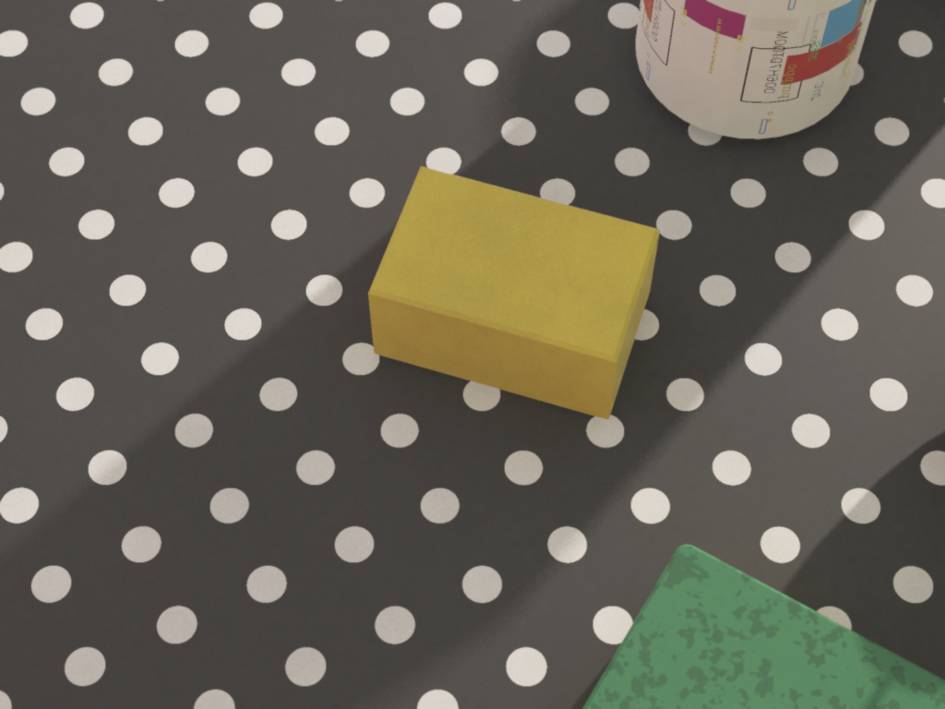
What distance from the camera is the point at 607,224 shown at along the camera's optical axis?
0.47m

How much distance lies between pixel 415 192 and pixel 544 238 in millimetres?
37

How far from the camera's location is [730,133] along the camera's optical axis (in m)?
0.52

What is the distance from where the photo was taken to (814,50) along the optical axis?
0.48 meters

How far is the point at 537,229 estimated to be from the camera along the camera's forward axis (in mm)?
468

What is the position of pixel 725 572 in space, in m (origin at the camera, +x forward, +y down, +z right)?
(0.427, 0.052, 0.061)

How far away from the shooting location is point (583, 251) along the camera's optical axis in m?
0.46

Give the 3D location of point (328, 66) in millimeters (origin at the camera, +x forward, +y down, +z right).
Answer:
(537, -87, -44)

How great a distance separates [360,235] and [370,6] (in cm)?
8.4

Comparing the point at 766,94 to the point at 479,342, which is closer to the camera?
the point at 479,342

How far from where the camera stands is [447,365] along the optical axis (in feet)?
1.57

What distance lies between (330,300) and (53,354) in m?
0.08

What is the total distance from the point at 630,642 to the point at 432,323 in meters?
0.10

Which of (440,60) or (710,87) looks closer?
(710,87)

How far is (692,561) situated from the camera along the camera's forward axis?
42.8 cm

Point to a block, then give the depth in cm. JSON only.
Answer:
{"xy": [512, 291], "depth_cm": 45.8}

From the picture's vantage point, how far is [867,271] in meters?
0.50
